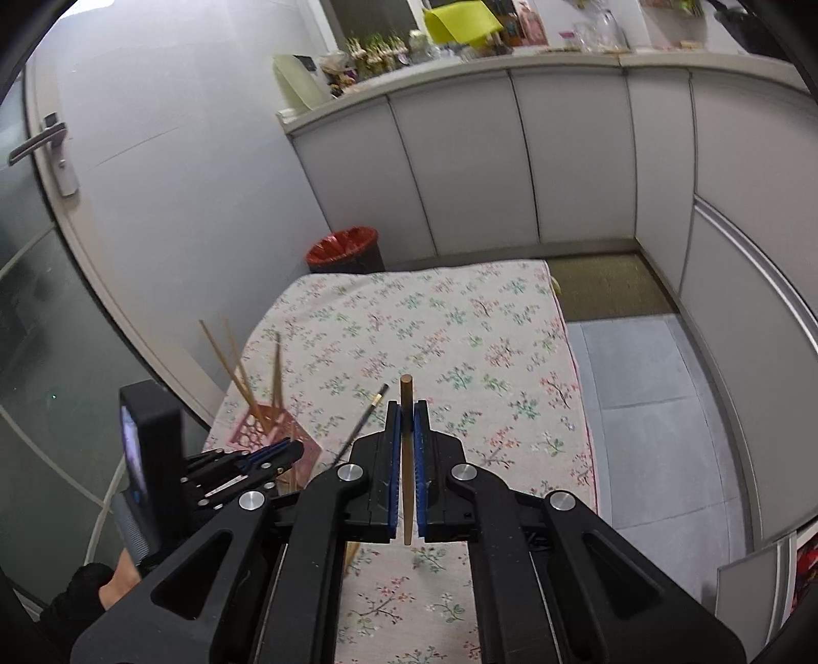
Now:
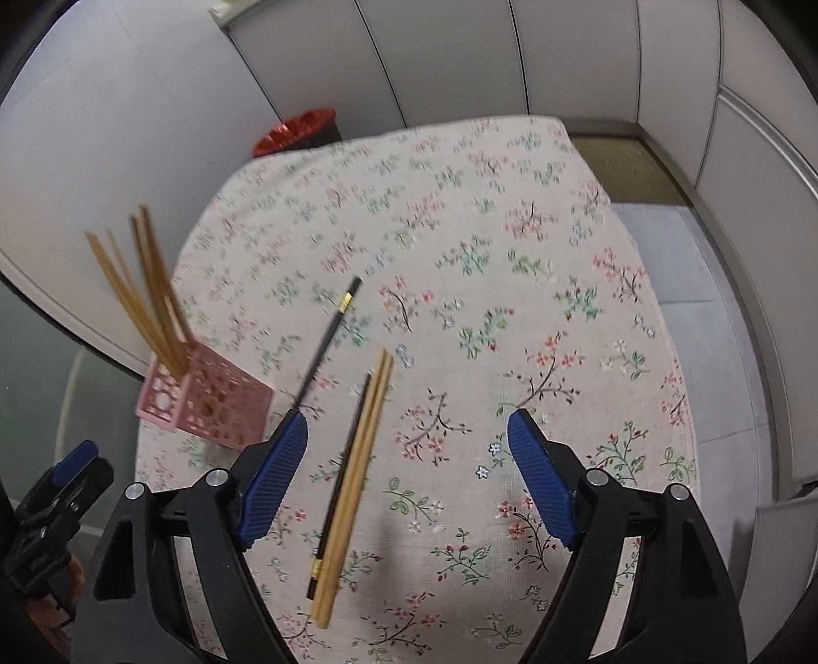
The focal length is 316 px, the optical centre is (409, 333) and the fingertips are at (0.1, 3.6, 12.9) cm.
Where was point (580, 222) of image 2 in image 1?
[538, 353]
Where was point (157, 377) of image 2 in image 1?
[244, 425]
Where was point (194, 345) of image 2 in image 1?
[281, 409]
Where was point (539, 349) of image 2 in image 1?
[492, 436]
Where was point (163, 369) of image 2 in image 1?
[250, 420]
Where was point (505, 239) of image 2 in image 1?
[484, 366]
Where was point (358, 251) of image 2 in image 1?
[388, 366]
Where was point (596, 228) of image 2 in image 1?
[549, 357]
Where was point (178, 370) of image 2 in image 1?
[267, 423]
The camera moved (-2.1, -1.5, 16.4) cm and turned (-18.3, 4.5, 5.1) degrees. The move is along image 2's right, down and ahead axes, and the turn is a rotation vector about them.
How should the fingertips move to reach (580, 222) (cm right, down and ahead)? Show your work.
Same point in image 1: (538, 353)
Lens distortion: too large to triangulate
Depth ~ 26.6 cm
Right of the camera ~ 17.0 cm
Down from the camera ~ -11.0 cm
From the fingertips = (right, down, depth) - fingertips = (17.0, -11.0, 26.6) - (0.1, 3.6, 12.9) = (16.9, -14.6, 13.7) cm
Would closing now pinch that exact spot? no
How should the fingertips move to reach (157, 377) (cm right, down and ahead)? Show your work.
Same point in image 1: (244, 425)
Lens distortion: too large to triangulate
Depth ~ 21.3 cm
Right of the camera ~ -22.5 cm
Down from the camera ~ 3.9 cm
From the fingertips = (right, down, depth) - fingertips = (-22.5, 3.9, 21.3) - (0.1, 3.6, 12.9) = (-22.6, 0.3, 8.4) cm
Would closing now pinch that exact spot? no
